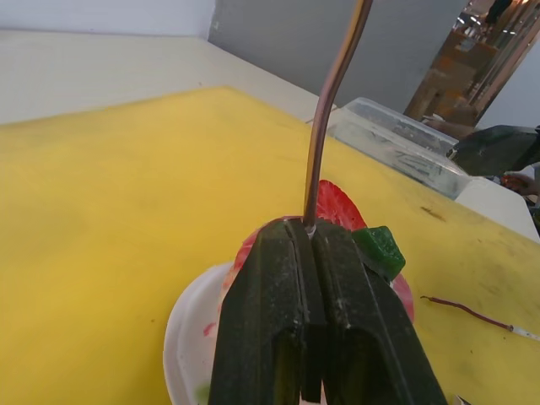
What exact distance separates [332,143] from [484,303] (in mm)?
274

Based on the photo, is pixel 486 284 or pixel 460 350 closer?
pixel 460 350

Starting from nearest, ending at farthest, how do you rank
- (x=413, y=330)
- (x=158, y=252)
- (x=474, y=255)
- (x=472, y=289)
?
(x=413, y=330), (x=158, y=252), (x=472, y=289), (x=474, y=255)

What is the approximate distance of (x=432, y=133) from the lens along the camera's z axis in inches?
21.96

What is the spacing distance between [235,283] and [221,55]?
0.792 m

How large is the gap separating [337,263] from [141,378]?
12.9 cm

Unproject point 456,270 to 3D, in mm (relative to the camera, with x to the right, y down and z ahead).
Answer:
(175, 66, 311)

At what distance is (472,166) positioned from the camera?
17.4 cm

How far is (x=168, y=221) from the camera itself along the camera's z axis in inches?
9.32

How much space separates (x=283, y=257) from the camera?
69 mm

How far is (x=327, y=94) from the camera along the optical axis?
0.261 ft

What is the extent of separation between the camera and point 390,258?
115 mm

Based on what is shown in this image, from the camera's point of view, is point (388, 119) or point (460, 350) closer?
point (460, 350)

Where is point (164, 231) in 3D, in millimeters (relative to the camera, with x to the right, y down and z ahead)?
(-72, 21, 227)

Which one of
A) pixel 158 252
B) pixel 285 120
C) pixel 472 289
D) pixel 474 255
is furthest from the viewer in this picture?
pixel 285 120

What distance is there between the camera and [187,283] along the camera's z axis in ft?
0.651

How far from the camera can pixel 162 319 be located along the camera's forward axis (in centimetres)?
17.5

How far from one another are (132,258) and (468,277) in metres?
0.292

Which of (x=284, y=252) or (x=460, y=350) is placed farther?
(x=460, y=350)

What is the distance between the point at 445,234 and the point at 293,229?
0.342 m

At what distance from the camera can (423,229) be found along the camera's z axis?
35.8 cm

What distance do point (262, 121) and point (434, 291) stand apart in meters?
0.296

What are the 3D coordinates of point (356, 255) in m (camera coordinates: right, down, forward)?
(0.018, 0.012, 0.070)
